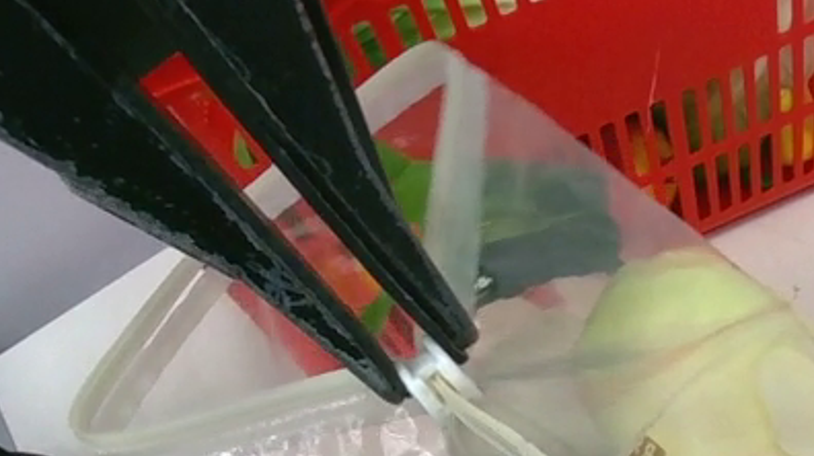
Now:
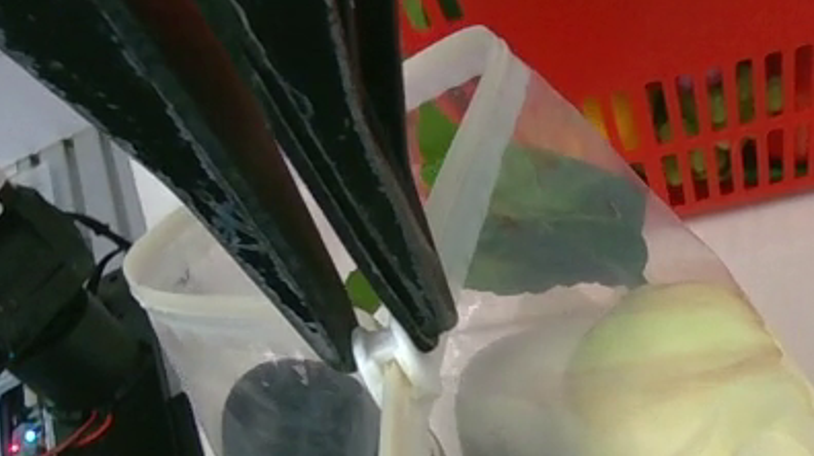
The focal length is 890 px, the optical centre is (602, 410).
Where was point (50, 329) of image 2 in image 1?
out of view
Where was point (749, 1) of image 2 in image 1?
[546, 91]
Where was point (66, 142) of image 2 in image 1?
out of view
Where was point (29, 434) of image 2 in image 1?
out of view
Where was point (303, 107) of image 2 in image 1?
moved
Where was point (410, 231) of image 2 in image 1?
moved
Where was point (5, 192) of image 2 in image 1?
out of view
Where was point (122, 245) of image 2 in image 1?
out of view
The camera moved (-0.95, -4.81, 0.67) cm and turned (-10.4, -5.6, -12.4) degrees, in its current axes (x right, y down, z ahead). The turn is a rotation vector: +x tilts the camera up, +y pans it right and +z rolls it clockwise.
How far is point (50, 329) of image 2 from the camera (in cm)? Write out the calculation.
In image 1: out of view, so can't triangulate
Depth by eye: about 48.2 cm
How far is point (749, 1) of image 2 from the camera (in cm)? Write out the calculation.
In image 1: (546, 91)
Lens distortion: small
Corrected for the turn = (546, 91) rotated by (10.4, 5.6, 12.4) degrees = (726, -102)
Parallax in y = -102 - 1 = -103 px
Pixels from centre = -102 - 410 = -512 px
Depth = (focal length * move down - pixels from centre * move ahead) / parallax = (890 * (-4.81) - (-512) * 0.67) / (-103) = (-4280.9 - (-343.04)) / (-103) = -3937.86 / (-103) = 38.2 cm
